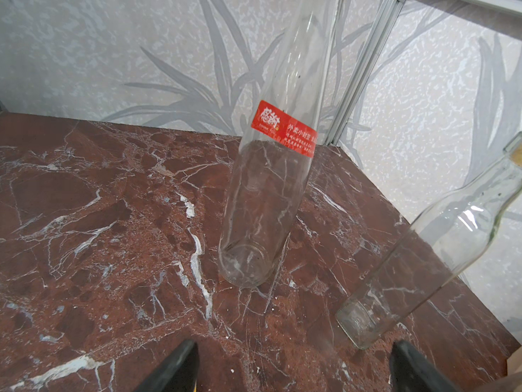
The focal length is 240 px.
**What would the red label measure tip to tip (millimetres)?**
about 51 millimeters

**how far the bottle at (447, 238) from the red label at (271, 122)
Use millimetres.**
about 169 millimeters

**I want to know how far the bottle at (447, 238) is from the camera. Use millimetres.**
about 201 millimeters

